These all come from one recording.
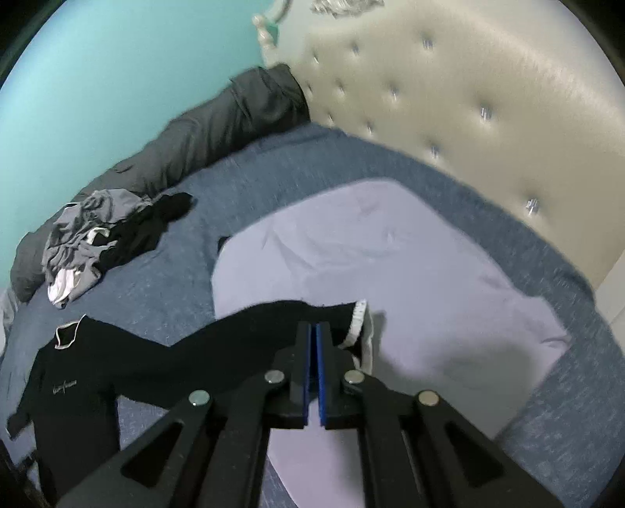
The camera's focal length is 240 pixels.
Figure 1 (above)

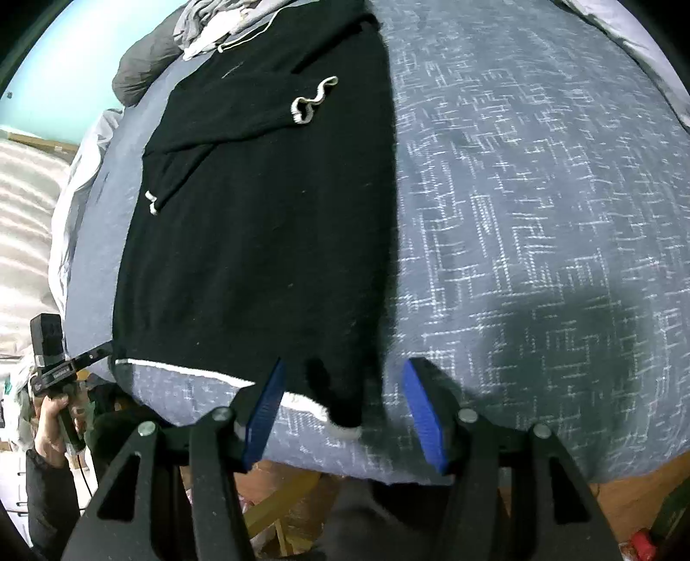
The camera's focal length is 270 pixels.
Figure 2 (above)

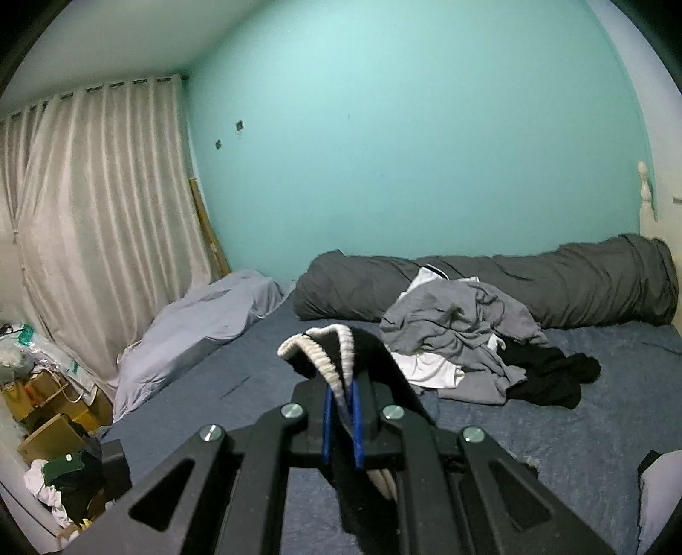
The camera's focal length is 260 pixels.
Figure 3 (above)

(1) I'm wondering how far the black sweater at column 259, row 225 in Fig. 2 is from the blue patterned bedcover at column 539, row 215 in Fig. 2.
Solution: About 7.2 in.
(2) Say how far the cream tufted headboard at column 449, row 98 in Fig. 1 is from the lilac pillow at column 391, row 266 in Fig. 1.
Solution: About 11.5 in.
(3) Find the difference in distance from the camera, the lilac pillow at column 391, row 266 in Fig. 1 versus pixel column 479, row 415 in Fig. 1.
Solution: About 3.5 in.
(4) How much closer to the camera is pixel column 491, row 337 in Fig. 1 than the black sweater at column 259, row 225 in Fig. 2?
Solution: 2.2 in.
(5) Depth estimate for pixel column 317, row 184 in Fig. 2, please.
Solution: About 6.5 in.
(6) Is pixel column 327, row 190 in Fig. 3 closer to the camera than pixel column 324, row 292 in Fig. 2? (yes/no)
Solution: No.
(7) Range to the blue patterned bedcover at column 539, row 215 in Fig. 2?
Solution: About 3.8 in.
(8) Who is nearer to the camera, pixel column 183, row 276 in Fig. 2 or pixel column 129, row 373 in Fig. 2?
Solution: Pixel column 183, row 276 in Fig. 2.
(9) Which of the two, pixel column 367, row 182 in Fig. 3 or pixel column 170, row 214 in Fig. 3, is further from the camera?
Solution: Pixel column 170, row 214 in Fig. 3.
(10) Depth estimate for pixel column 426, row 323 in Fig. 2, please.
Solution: About 4.6 in.
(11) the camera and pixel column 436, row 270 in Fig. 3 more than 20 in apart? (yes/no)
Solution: Yes.
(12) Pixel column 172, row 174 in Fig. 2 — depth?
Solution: About 11.3 in.
